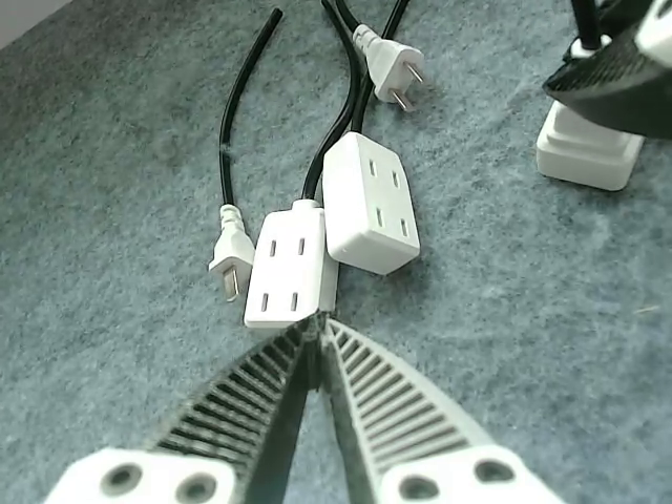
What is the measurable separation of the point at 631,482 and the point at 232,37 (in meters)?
0.275

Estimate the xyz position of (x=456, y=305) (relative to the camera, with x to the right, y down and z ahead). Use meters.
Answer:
(0.043, 0.019, 0.167)

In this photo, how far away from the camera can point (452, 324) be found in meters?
0.165

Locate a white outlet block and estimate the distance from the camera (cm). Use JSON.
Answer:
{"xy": [286, 275], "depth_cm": 17.5}

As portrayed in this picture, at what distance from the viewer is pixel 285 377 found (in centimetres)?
10.2

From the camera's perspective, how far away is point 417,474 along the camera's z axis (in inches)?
2.83

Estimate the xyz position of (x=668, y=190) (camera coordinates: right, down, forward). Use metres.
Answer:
(0.109, -0.020, 0.154)

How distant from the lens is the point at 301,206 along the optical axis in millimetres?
193

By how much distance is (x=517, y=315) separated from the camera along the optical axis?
158mm

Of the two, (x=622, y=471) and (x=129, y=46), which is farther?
(x=129, y=46)

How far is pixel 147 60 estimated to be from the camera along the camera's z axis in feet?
0.979

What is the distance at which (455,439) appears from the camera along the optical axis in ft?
0.266

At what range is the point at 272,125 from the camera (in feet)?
0.769

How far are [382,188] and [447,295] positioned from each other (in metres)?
0.045

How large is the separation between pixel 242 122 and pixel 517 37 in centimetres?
13.4

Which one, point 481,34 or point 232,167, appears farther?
point 232,167

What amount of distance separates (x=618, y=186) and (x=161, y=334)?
0.623ft

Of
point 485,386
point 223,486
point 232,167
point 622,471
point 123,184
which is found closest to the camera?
point 223,486
